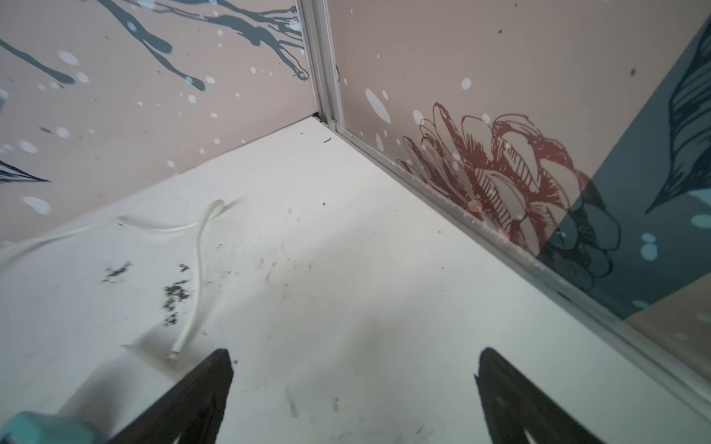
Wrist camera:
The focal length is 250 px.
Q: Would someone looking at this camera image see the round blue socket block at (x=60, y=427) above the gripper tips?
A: no
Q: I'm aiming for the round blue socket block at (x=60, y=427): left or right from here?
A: left
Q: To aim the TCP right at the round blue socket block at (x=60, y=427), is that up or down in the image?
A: down
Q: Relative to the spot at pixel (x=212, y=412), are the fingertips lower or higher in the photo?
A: higher
